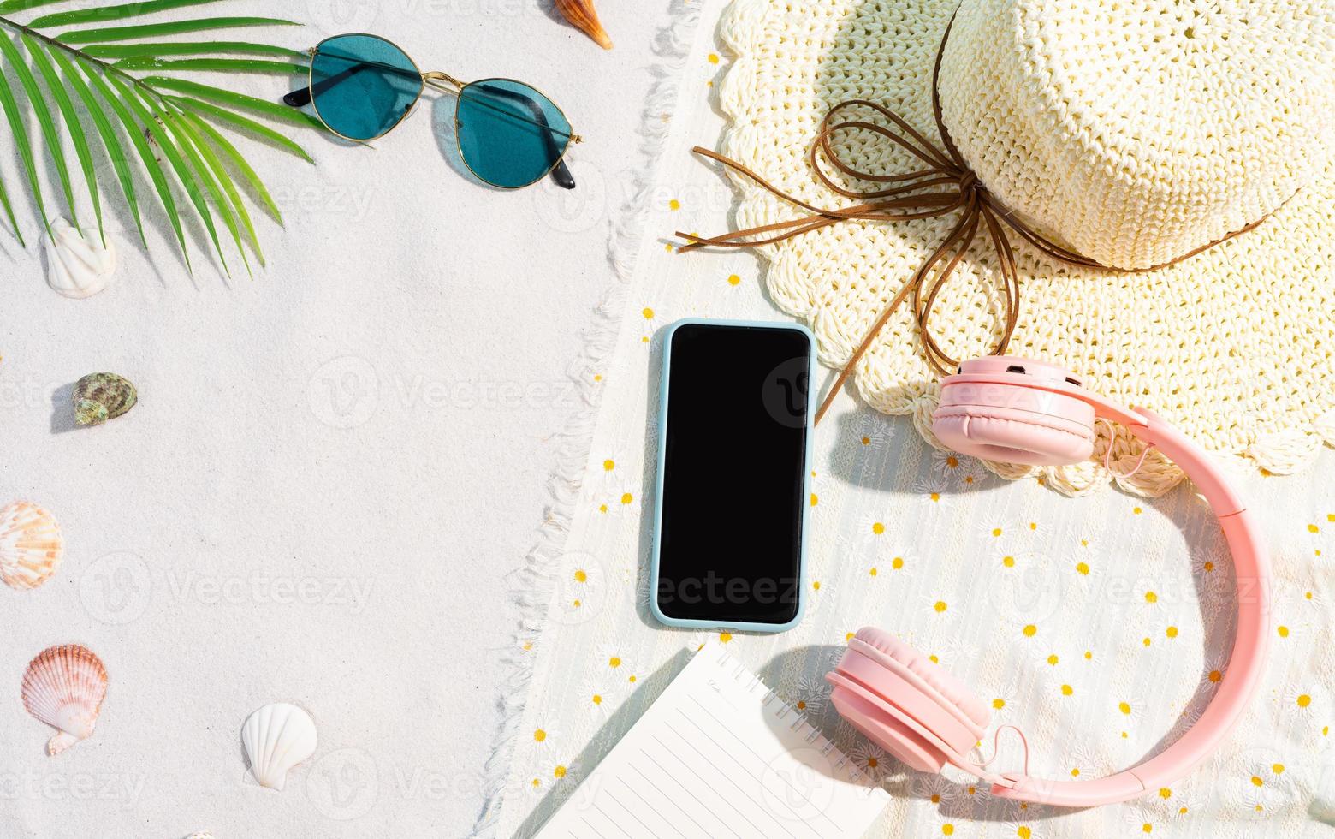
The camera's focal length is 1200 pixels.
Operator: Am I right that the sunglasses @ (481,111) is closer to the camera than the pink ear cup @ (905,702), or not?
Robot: no
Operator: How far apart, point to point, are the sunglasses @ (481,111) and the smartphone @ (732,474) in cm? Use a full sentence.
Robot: The sunglasses @ (481,111) and the smartphone @ (732,474) sit about 22.5 centimeters from each other.
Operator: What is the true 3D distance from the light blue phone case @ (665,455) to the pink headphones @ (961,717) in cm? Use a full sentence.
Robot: As the crow flies, the light blue phone case @ (665,455) to the pink headphones @ (961,717) is 18.6 centimeters.
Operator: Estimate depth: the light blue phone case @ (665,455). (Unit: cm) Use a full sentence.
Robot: In camera coordinates, the light blue phone case @ (665,455) has a depth of 59.8 centimeters.
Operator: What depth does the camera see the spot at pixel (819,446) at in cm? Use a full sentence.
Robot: Seen from the camera, the spot at pixel (819,446) lies at a depth of 59.9 centimeters.
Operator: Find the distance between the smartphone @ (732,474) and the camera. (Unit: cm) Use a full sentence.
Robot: The smartphone @ (732,474) has a depth from the camera of 59.4 centimeters.
